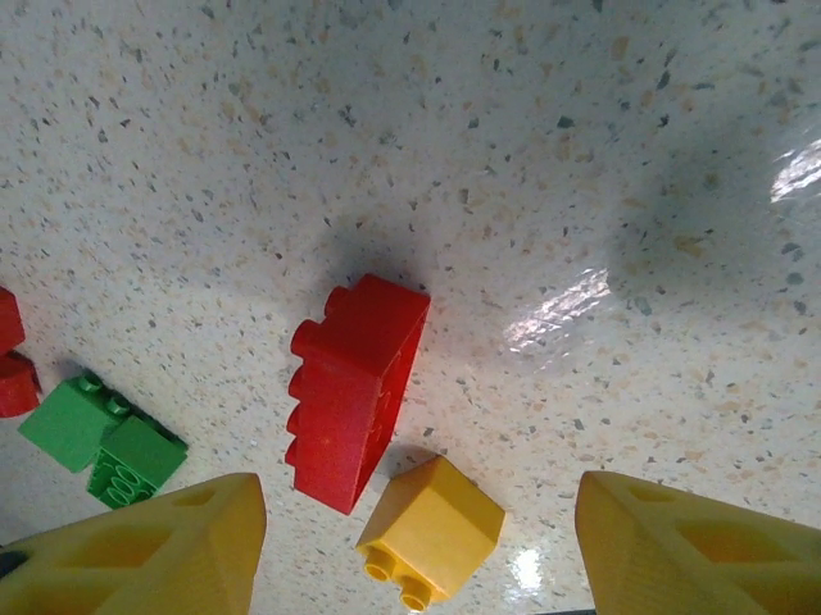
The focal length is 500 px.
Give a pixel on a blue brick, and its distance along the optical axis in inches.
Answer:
I can't see the blue brick here.
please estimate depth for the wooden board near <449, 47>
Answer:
I'd need a view that shows the wooden board, and this one doesn't.
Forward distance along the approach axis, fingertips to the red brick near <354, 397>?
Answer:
~1 inch
